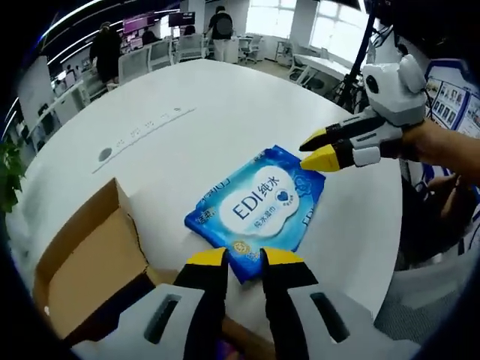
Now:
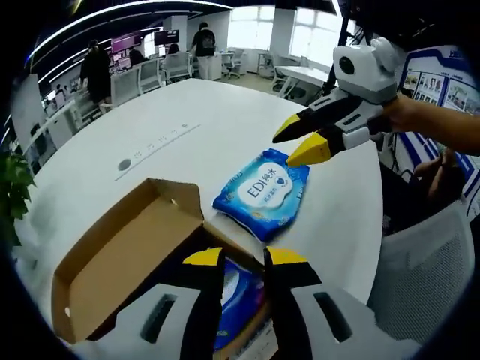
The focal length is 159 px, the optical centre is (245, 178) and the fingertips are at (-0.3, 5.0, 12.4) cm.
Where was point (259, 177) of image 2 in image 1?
[254, 188]
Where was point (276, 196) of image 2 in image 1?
[273, 220]
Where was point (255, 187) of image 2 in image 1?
[245, 203]
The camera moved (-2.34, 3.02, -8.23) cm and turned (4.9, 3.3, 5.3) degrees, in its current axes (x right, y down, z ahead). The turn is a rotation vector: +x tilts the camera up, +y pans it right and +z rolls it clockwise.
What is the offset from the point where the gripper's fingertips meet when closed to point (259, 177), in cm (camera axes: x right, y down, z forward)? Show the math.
Match in image 1: (254, 188)
Lens distortion: small
Corrected for the turn = (254, 188) rotated by (-4.9, -3.3, -5.3) degrees = (246, 201)
Shift in y = 201 - 177 = 24 px
Pixels from centre = 201 - 178 = 23 px
Depth = (focal length * move down - pixels from centre * move ahead) / shift = (159 * 3.02 - 23 * (-8.23)) / 24 = (480.18 - (-189.29)) / 24 = 669.47 / 24 = 27.9 cm
Right of the camera = (x - centre x) * depth / focal length = (259 - 245) * 27.9 / 159 = 2.5 cm
Down from the camera = (y - centre y) * depth / focal length = (177 - 178) * 27.9 / 159 = -0.2 cm
Offset = (right, down, depth) - fingertips = (2.5, -0.2, 27.9) - (-0.3, 5.0, 12.4) = (2.8, -5.2, 15.5) cm
Between the fingers? no
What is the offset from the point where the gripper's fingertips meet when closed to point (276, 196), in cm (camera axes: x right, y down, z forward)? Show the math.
Match in image 1: (273, 220)
Lens distortion: small
Corrected for the turn = (273, 220) rotated by (-4.9, -3.3, -5.3) degrees = (269, 232)
Shift in y = 232 - 196 = 36 px
Pixels from centre = 232 - 178 = 54 px
Depth = (focal length * move down - pixels from centre * move ahead) / shift = (159 * 3.02 - 54 * (-8.23)) / 36 = (480.18 - (-444.42)) / 36 = 924.6 / 36 = 25.7 cm
Right of the camera = (x - centre x) * depth / focal length = (276 - 245) * 25.7 / 159 = 5.0 cm
Down from the camera = (y - centre y) * depth / focal length = (196 - 178) * 25.7 / 159 = 2.9 cm
Offset = (right, down, depth) - fingertips = (5.0, 2.9, 25.7) - (-0.3, 5.0, 12.4) = (5.3, -2.1, 13.3) cm
Between the fingers? no
